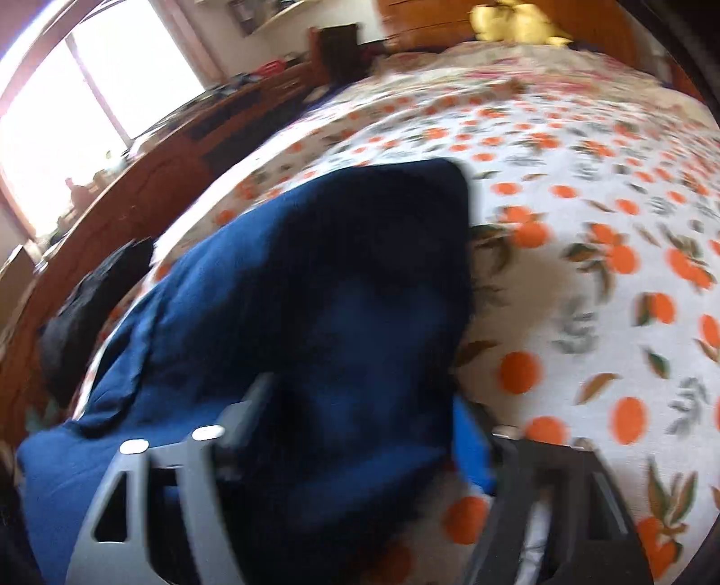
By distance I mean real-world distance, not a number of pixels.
The vector from the point at (257, 110) to the point at (407, 205) has a length of 56.0 inches.
In this image, the depth of the point at (415, 92) is roughly 14.9 inches.
The depth at the point at (141, 209) is 30.3 inches.
Of the point at (586, 239) and the point at (257, 110), the camera is farther from the point at (257, 110).
distance from the point at (415, 92) to the point at (586, 239) is roughly 17.3 inches
Along the camera's viewing axis, the point at (149, 395) is 4.8 inches out.
The camera's distance to the point at (407, 205) comes out to 5.2 inches.
